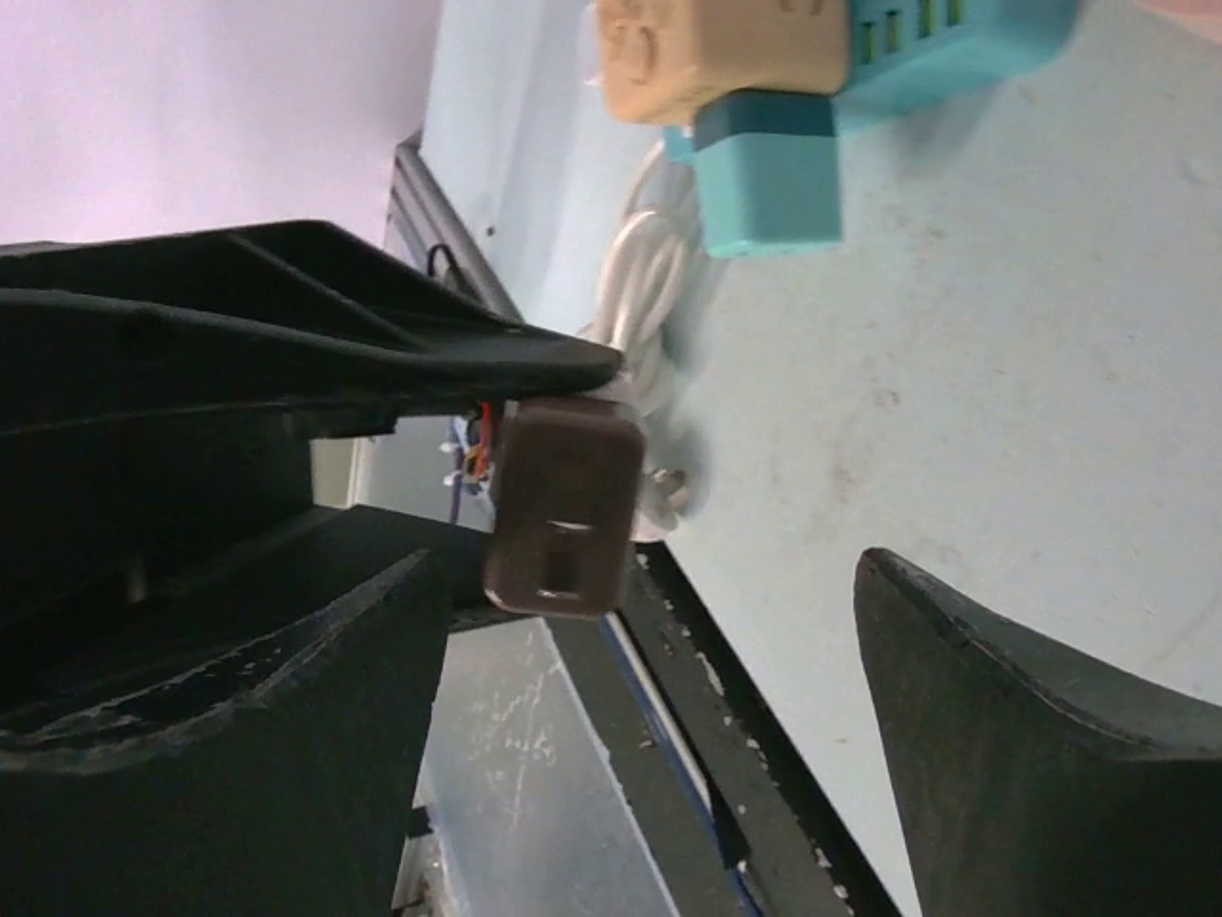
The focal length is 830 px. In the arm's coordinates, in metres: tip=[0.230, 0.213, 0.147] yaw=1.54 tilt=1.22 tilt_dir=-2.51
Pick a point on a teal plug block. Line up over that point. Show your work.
Teal plug block: pixel (762, 132)
Spot straight below the gripper: (1102, 509)
Gap right in the picture ~ -0.062 m
Gap up in the picture ~ 0.107 m
Picture right, in the arm's axes = (cos(yaw), sin(yaw)) = (cos(1.54), sin(1.54)) = (0.031, 1.000)
Picture up, in the arm's axes = (-sin(yaw), cos(yaw)) = (-1.000, 0.031)
Move = gap right * picture right + gap up * picture up = -0.062 * (0.031, 1.000) + 0.107 * (-1.000, 0.031) = (-0.109, -0.059) m
New position = tip + move = (0.230, 0.213) + (-0.109, -0.059) = (0.121, 0.154) m
Length of the move = sqrt((-0.109)**2 + (-0.059)**2) = 0.124 m
Lined up before the move (within 0.02 m)? 0.124 >= 0.02, so no
